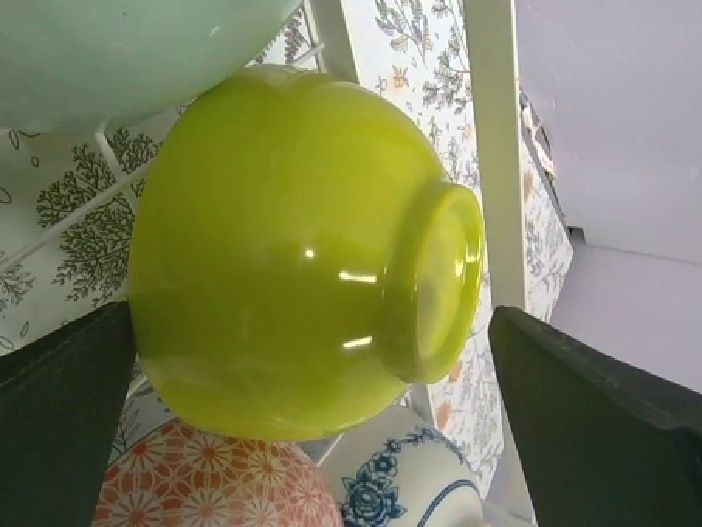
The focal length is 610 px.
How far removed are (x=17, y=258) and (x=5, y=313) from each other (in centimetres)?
1.8

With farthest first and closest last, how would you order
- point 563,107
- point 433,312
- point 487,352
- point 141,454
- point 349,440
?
point 487,352, point 563,107, point 349,440, point 141,454, point 433,312

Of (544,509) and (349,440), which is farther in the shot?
(349,440)

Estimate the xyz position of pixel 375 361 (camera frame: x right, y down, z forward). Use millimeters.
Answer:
(5, 22, 139)

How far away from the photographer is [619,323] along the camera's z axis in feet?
2.266

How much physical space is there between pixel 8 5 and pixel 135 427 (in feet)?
0.591

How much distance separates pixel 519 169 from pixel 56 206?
5.63 inches

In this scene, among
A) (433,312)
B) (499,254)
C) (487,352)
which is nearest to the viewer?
(433,312)

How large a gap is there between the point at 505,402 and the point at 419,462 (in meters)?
0.127

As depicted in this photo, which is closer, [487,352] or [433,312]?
[433,312]

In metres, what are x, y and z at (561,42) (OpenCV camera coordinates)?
(0.145, -0.153, 0.422)

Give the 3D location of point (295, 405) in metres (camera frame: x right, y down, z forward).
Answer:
(-0.013, 0.032, 0.136)

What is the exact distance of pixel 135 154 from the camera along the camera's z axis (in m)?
0.200

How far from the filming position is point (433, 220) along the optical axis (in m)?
0.136

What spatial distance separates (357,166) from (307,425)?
61 millimetres

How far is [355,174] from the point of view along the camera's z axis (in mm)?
131

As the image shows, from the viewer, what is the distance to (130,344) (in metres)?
0.146

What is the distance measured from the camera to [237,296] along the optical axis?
12.6cm

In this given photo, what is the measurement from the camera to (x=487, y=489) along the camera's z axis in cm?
64.5

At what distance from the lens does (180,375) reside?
13.7 centimetres

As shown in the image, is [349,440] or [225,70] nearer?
[225,70]

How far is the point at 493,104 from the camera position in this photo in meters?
0.178

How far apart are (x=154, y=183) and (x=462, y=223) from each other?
0.075 metres
